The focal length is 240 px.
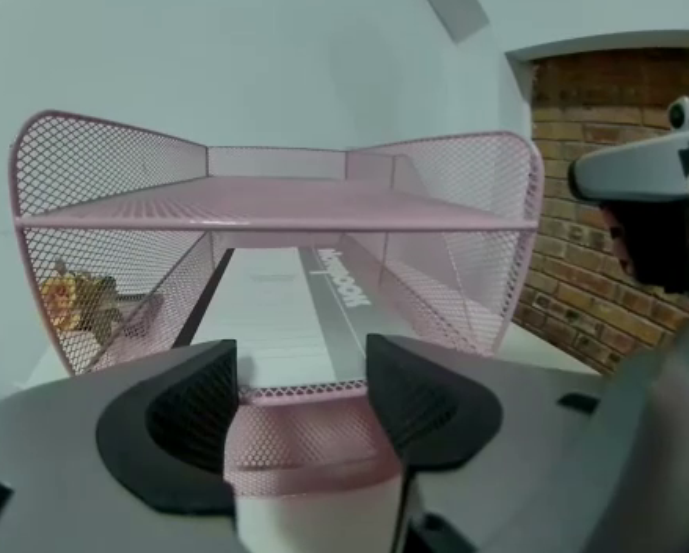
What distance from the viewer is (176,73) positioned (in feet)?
0.863

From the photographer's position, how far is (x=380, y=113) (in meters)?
0.501

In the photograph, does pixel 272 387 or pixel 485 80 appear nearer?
pixel 272 387

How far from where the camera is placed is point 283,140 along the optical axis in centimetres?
42.1

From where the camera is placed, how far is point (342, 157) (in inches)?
13.68

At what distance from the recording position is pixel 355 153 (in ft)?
1.033

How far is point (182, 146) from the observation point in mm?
200

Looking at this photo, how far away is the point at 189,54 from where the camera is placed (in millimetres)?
256

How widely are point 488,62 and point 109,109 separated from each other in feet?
3.068

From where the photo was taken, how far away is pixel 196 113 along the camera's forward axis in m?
0.318

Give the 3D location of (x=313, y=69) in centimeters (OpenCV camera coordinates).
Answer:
(-5.2, -43.6, 38.3)

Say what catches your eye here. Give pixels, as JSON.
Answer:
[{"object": "notebook", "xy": [277, 307]}]

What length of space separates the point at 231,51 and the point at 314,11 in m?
0.221

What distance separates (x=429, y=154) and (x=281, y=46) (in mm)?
446

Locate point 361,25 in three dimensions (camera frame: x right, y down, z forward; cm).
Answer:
(7.0, -58.9, 38.0)

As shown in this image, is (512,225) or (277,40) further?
(277,40)

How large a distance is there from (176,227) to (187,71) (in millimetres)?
477

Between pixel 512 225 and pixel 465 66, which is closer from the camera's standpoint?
pixel 512 225
